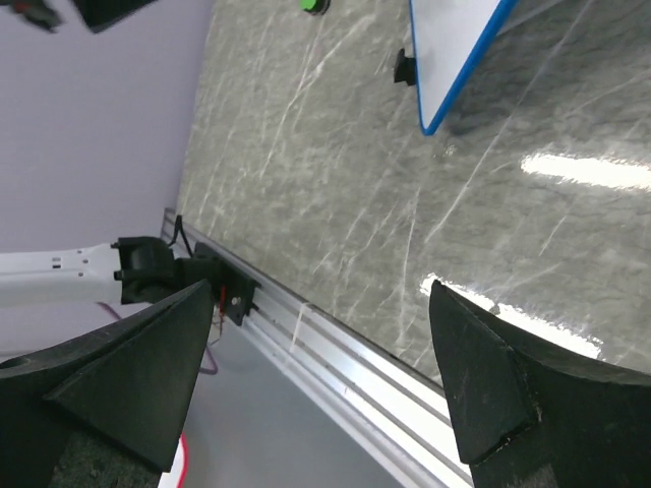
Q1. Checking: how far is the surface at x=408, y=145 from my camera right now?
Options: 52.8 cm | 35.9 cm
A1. 35.9 cm

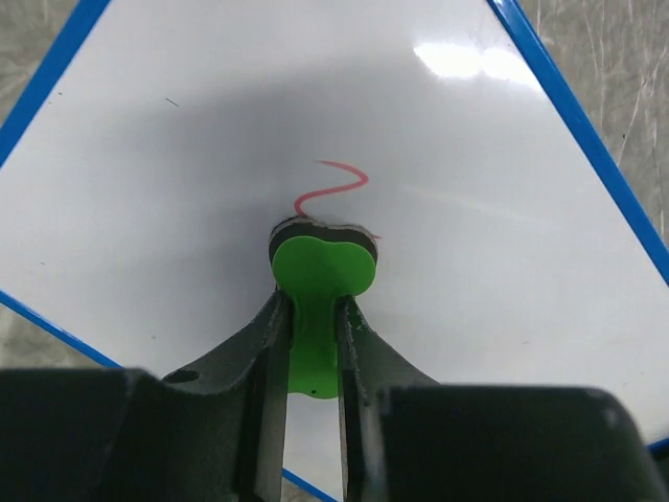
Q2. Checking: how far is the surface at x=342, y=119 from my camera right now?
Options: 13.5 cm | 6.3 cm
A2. 13.5 cm

